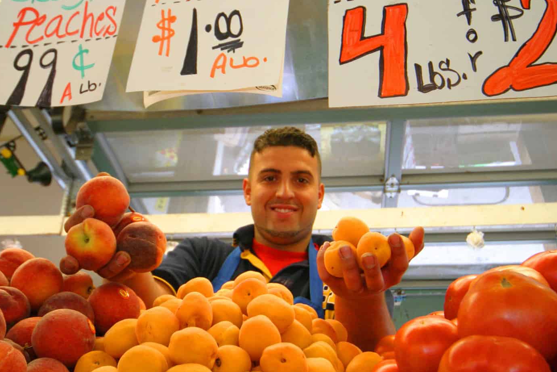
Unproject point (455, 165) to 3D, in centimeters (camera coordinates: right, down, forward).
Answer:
(95, -11, 274)

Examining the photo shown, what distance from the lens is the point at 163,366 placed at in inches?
30.1

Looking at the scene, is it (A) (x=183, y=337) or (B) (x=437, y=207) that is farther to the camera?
(B) (x=437, y=207)

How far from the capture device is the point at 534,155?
2634 mm

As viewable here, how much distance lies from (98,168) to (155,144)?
0.36 metres

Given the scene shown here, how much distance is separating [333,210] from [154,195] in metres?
1.07

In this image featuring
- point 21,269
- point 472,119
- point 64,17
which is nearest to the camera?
point 21,269

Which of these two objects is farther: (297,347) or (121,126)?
(121,126)

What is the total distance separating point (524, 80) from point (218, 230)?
186 cm

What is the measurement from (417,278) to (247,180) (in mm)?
2031

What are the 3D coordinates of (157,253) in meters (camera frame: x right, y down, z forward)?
(-0.24, 0.14, 1.02)

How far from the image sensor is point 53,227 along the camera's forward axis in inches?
107

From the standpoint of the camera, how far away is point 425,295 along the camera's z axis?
3.71 m

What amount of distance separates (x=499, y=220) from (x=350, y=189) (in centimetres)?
79

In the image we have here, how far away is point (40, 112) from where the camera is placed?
2.31 metres

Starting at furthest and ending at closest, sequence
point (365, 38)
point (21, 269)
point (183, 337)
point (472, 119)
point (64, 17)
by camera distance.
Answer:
1. point (472, 119)
2. point (64, 17)
3. point (365, 38)
4. point (21, 269)
5. point (183, 337)

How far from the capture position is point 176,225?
268cm

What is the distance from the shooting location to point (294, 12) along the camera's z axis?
1.88 meters

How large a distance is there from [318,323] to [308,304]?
0.43 m

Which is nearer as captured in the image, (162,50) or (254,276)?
(254,276)

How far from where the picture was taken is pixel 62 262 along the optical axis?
952 millimetres

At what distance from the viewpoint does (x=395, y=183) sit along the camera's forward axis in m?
2.81

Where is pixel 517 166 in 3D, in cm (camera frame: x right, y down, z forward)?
(127, -10, 272)
